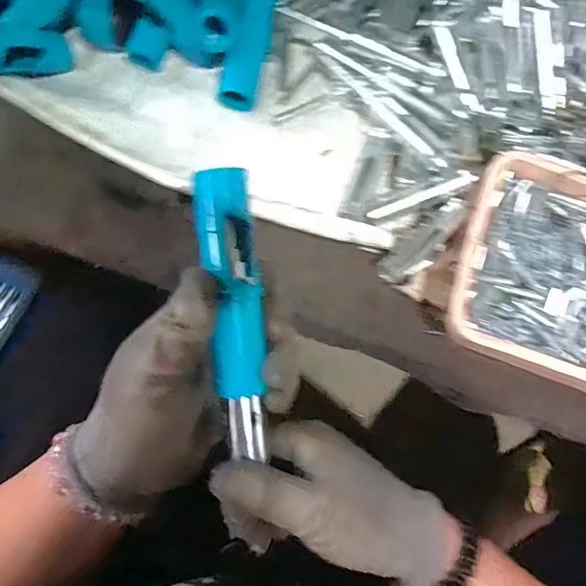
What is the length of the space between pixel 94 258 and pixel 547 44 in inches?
14.52

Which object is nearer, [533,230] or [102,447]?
[102,447]

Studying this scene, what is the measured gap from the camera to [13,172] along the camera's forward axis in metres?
0.324

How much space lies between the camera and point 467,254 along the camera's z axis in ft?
1.052

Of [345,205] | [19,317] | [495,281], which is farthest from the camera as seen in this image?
[19,317]

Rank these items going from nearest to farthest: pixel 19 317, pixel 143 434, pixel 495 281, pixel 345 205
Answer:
pixel 143 434 < pixel 495 281 < pixel 345 205 < pixel 19 317

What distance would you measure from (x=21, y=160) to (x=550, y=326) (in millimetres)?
362

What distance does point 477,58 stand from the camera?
0.371 meters

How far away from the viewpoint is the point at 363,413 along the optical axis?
0.892m

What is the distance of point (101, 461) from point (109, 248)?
18.3 cm

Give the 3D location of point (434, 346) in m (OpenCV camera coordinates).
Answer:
(0.096, 0.037, 0.342)

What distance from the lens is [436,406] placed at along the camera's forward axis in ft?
2.956

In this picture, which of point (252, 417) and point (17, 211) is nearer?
point (252, 417)

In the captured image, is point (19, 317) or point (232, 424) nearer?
point (232, 424)

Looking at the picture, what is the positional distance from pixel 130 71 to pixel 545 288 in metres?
0.347

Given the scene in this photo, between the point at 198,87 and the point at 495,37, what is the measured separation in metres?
0.227

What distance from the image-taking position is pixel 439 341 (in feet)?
1.120

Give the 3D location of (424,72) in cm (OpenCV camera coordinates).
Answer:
(10.1, -16.9, 38.5)

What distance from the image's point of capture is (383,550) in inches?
10.46

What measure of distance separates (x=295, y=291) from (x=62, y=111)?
0.670ft

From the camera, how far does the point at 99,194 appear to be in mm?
363

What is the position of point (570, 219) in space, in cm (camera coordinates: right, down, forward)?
(19.0, -5.0, 34.5)

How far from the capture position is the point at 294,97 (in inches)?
15.39
